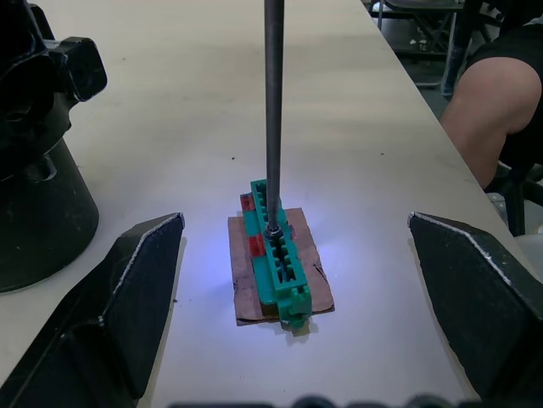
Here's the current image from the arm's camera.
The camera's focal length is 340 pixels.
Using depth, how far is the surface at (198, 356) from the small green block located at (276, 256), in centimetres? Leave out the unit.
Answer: 3.2
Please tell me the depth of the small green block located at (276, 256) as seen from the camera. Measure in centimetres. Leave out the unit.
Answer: 9.2
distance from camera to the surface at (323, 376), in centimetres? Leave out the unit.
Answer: 8.2
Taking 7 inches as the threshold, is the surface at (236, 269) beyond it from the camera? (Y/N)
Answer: N
